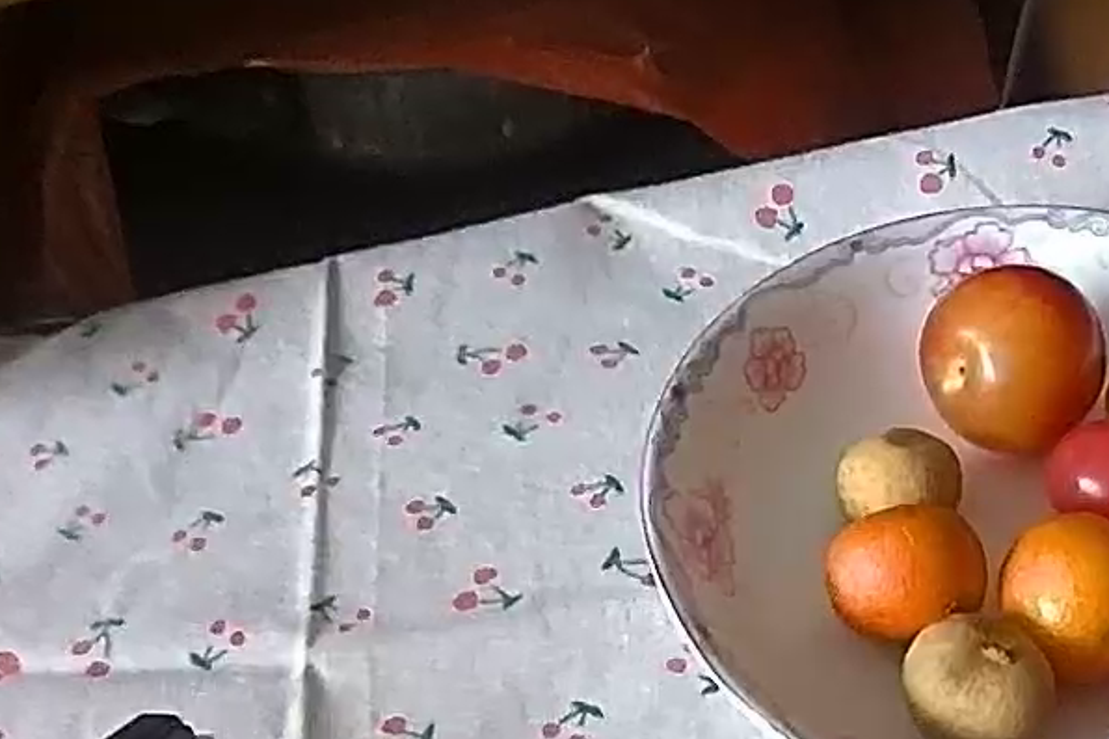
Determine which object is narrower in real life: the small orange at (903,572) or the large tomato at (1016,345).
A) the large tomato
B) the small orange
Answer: B) the small orange
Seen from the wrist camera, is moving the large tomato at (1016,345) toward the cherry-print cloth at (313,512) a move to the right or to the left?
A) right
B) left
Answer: B) left
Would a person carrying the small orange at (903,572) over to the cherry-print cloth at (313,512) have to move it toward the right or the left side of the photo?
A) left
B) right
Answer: A) left
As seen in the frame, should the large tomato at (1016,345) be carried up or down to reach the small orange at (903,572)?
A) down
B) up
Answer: A) down
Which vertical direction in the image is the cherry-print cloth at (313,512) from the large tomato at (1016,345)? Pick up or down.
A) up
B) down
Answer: B) down
